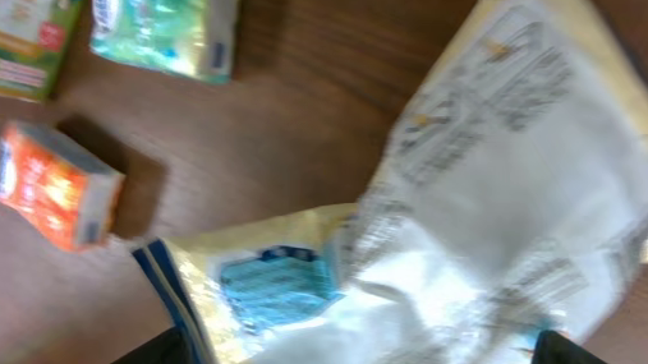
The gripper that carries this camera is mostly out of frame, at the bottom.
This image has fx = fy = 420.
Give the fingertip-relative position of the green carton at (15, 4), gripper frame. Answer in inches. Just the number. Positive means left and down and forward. [7.5, -2.9, 7.0]
